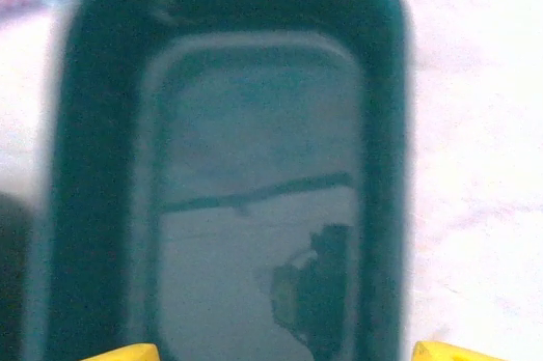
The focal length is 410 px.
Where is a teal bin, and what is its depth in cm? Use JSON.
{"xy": [96, 168], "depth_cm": 22.4}
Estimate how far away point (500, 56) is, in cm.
22.9
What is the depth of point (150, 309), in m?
0.24
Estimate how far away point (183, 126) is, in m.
0.25
